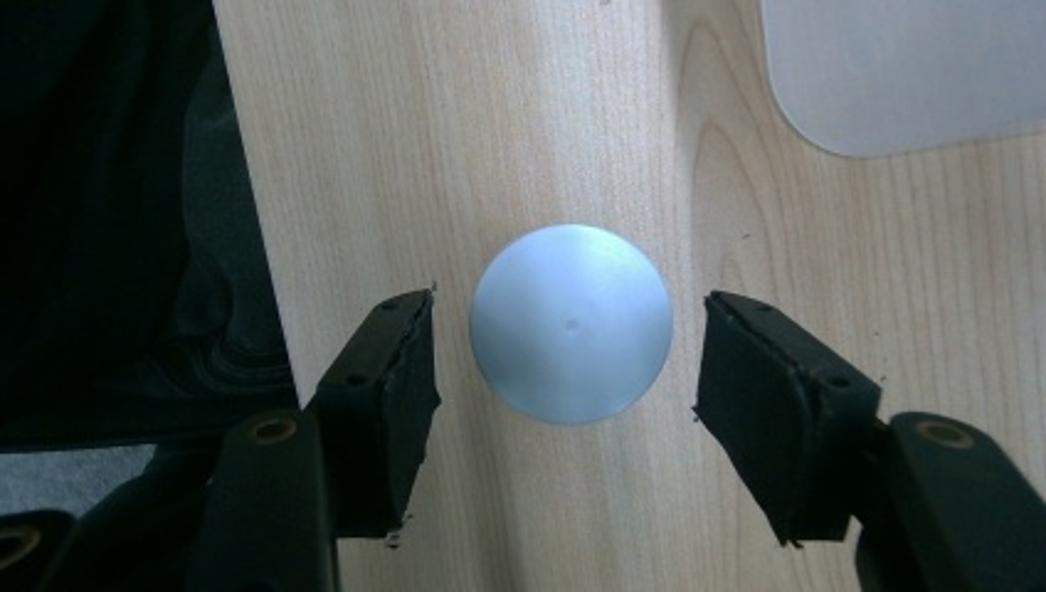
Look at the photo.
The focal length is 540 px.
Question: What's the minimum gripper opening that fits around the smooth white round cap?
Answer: Maybe 40 millimetres.

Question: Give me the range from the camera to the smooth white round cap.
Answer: Approximately 106 millimetres.

